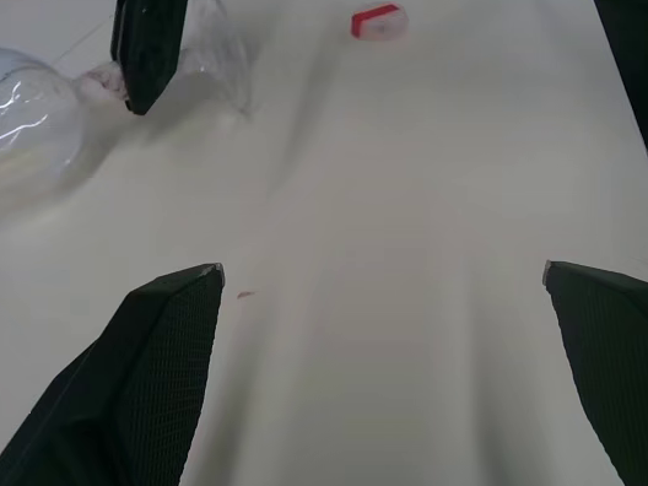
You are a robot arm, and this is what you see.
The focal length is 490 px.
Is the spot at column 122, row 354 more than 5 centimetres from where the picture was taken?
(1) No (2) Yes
2
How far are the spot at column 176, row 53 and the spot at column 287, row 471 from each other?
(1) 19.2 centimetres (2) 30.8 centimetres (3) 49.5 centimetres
1
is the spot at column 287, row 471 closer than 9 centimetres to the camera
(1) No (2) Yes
1
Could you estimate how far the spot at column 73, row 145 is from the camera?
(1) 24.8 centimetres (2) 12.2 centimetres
1
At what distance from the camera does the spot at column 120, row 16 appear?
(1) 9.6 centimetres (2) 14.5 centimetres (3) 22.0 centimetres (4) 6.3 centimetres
3
